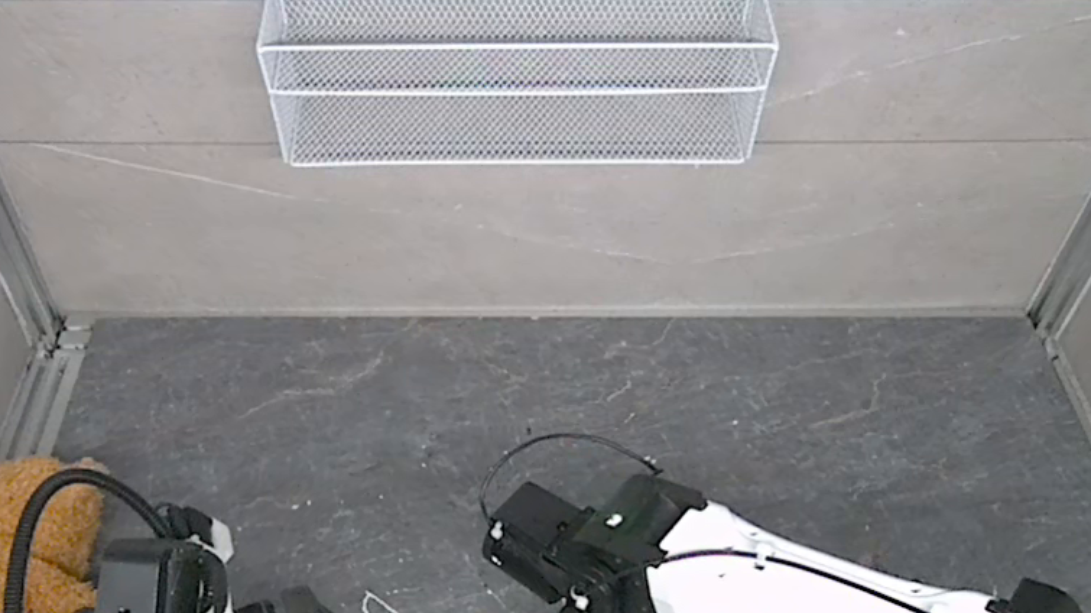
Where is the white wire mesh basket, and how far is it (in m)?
(399, 80), 0.902 m
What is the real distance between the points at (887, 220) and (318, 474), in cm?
68.5
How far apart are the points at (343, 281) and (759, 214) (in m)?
0.48
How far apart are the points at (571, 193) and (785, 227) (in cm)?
24.4
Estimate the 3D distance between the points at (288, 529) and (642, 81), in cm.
54.5
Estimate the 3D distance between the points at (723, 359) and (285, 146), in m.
0.55
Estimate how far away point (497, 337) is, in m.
1.22
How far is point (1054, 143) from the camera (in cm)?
110.0
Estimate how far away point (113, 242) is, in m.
1.19
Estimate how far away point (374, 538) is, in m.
1.04
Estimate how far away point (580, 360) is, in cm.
119.8
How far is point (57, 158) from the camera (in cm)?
109.9
